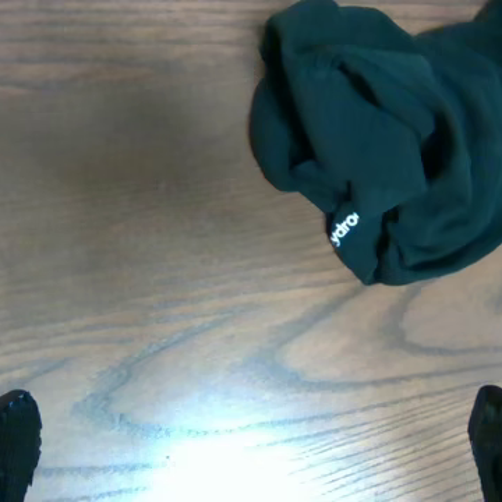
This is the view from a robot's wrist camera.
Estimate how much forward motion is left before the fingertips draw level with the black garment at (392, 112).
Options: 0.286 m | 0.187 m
0.187 m
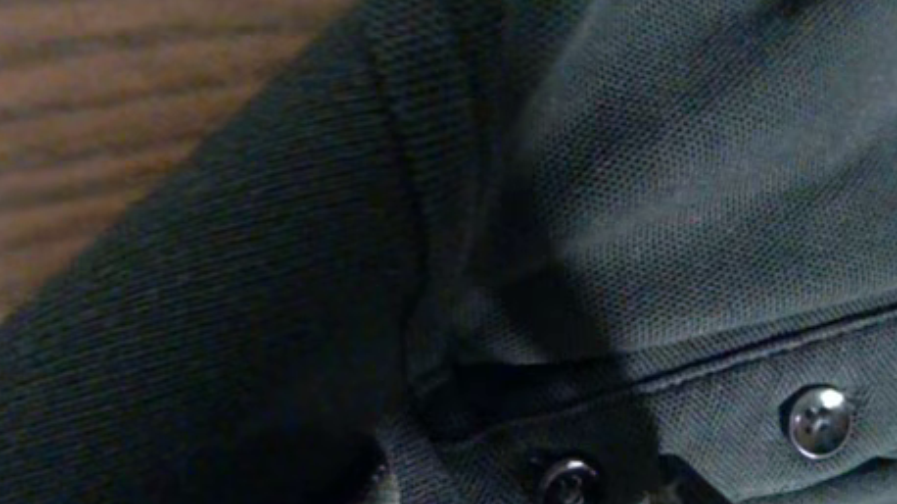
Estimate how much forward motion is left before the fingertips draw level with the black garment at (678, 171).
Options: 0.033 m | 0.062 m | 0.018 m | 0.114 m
0.018 m
